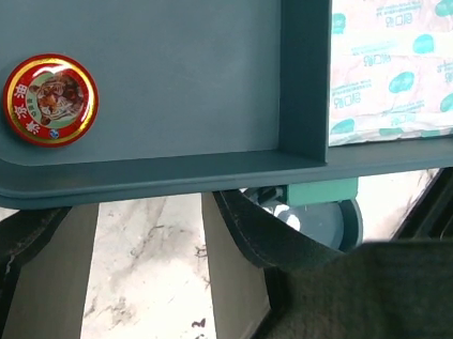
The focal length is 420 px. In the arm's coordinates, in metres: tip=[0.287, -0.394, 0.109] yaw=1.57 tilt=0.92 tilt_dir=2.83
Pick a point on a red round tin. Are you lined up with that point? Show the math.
Red round tin: at (50, 91)
Going straight down, the gripper lands at: (150, 173)
Offset right in the image ≈ -0.036 m
Offset up in the image ≈ 0.028 m
Image right, in the arm's axes = (cos(yaw), sin(yaw)) = (cos(1.57), sin(1.57)) = (0.001, 1.000)
Image up, in the arm's axes = (-sin(yaw), cos(yaw)) = (-1.000, 0.001)
Move = offset right * image right + offset up * image up = -0.036 * (0.001, 1.000) + 0.028 * (-1.000, 0.001) = (-0.028, -0.036) m
New position = tip + move = (0.287, -0.394) + (-0.028, -0.036) = (0.259, -0.430) m
Length of the move = sqrt((-0.028)^2 + (-0.036)^2) = 0.046 m
Lined up (within 0.02 m)? 0.046 >= 0.02, so no
